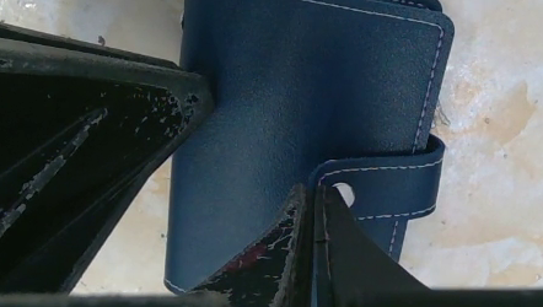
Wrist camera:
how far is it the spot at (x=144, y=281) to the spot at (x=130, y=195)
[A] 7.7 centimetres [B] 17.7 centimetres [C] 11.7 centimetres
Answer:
A
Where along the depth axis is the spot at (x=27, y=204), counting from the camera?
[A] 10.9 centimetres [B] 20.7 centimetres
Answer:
A
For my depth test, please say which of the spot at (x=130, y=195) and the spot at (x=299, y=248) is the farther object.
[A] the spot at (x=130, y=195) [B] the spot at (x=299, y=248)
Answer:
A
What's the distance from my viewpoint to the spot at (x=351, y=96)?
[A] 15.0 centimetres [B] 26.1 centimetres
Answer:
A
